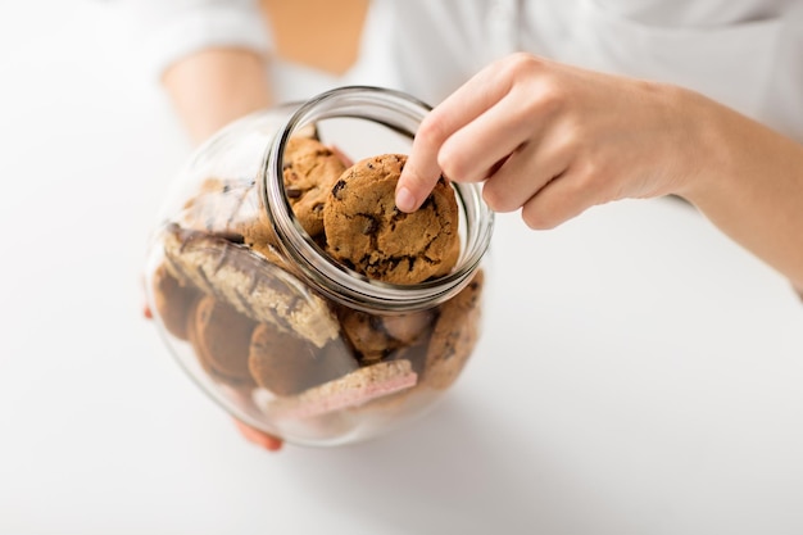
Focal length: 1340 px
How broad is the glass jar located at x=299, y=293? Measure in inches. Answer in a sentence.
The true width of the glass jar located at x=299, y=293 is 6 inches.
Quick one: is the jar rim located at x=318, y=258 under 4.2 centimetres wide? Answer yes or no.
No
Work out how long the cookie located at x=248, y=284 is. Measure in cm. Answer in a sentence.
The physical length of the cookie located at x=248, y=284 comes to roughly 9 centimetres.
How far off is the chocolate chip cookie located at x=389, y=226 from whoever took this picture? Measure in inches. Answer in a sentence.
From the viewpoint of this photo, the chocolate chip cookie located at x=389, y=226 is 23 inches away.
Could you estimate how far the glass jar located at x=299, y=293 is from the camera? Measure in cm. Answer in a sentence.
The glass jar located at x=299, y=293 lies at roughly 59 centimetres from the camera.
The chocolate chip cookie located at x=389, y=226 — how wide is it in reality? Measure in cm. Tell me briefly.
The chocolate chip cookie located at x=389, y=226 measures 6 centimetres across.
